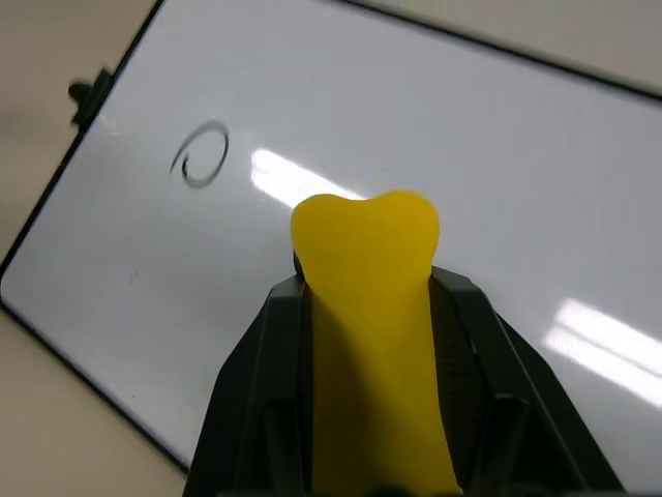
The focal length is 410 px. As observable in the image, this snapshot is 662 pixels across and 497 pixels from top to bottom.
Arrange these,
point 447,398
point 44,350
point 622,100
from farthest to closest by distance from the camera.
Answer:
point 44,350, point 622,100, point 447,398

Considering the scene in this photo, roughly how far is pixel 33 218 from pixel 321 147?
0.499 feet

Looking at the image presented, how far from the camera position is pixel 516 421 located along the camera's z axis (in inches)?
2.45

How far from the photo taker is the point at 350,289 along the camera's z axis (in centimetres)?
8.8

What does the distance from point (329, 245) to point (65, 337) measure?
15.4cm

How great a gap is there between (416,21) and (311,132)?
0.199 feet

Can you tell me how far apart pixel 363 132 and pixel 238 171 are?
5.5 cm

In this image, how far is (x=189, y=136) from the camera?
0.603ft

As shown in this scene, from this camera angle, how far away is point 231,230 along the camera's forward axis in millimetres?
169

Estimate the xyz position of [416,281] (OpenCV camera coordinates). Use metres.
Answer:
(0.020, 0.007, 0.089)

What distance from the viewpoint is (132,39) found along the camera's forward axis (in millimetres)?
205

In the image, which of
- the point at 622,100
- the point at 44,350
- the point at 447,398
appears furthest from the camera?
the point at 44,350

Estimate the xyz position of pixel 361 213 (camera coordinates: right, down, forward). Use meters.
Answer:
(0.008, -0.008, 0.094)

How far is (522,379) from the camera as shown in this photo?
6.3 centimetres

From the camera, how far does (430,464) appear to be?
8.3cm

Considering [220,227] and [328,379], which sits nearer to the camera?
[328,379]

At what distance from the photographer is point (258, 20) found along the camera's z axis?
0.607 ft

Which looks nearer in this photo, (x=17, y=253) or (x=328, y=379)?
(x=328, y=379)

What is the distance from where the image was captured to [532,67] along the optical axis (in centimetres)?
14.7

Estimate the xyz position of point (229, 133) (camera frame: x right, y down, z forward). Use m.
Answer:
(-0.043, -0.051, 0.178)

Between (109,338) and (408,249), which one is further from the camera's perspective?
(109,338)

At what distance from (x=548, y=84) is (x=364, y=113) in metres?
0.067

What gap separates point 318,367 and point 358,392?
10 millimetres
